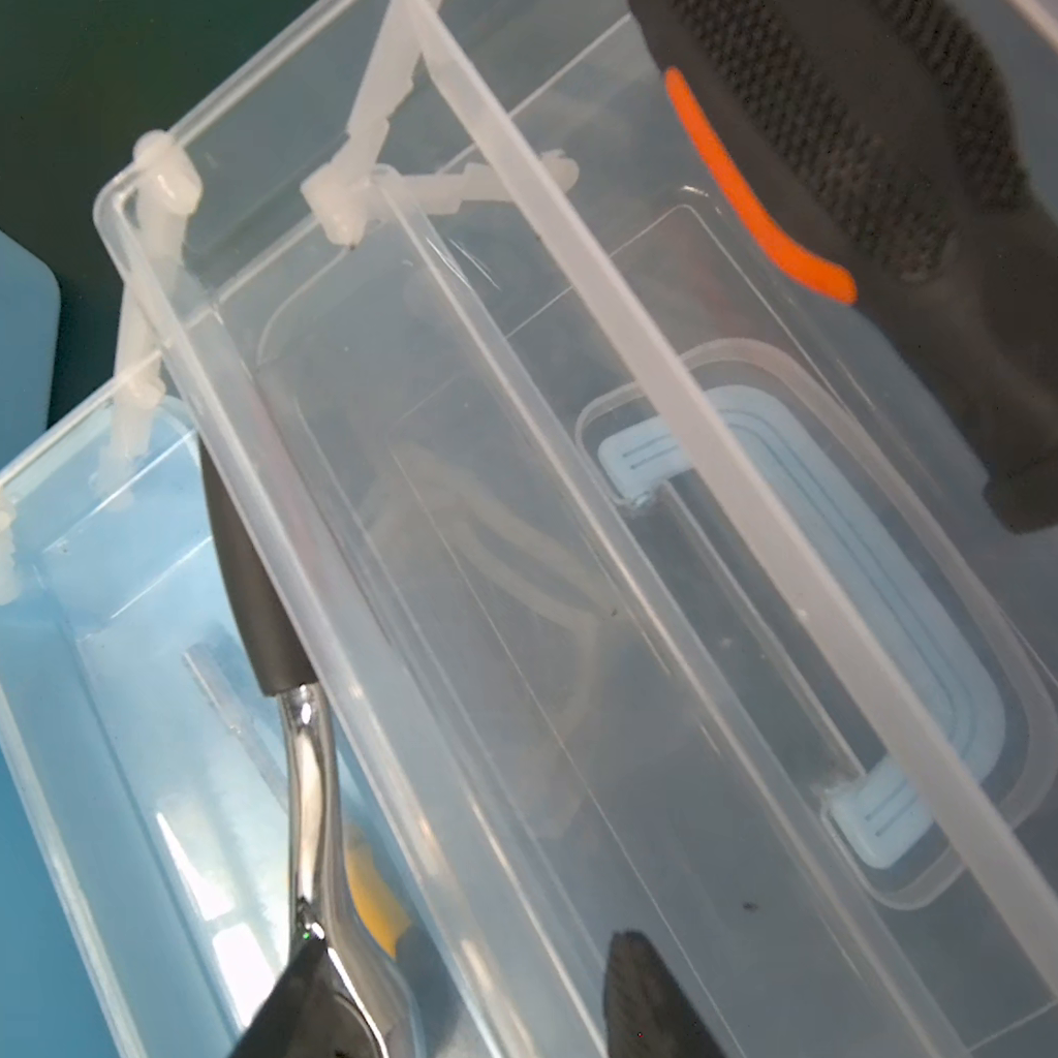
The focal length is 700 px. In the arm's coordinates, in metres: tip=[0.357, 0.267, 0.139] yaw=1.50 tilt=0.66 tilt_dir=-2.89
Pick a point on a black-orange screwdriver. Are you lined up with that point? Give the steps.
Black-orange screwdriver: at (926, 230)
Spot straight below the gripper: (539, 839)
Gap right in the picture ≈ 0.062 m
Gap up in the picture ≈ 0.090 m
Picture right, in the arm's axes = (cos(yaw), sin(yaw)) = (cos(1.50), sin(1.50)) = (0.071, 0.997)
Picture up, in the arm's axes = (-sin(yaw), cos(yaw)) = (-0.997, 0.071)
Move = gap right * picture right + gap up * picture up = 0.062 * (0.071, 0.997) + 0.090 * (-0.997, 0.071) = (-0.085, 0.068) m
New position = tip + move = (0.357, 0.267) + (-0.085, 0.068) = (0.272, 0.335) m
Length of the move = sqrt((-0.085)^2 + 0.068^2) = 0.109 m
Lined up (within 0.02 m)? 0.109 >= 0.02, so no
